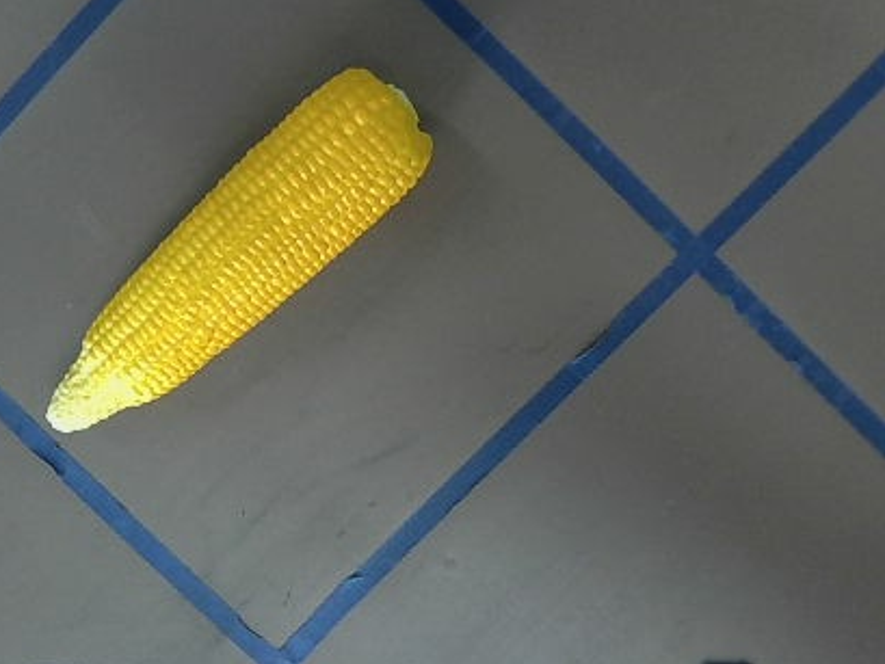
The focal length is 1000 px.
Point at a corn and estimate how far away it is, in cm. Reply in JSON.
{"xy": [349, 152], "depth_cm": 35.5}
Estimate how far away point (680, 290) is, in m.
0.397
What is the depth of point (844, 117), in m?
0.387
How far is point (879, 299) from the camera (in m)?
0.393
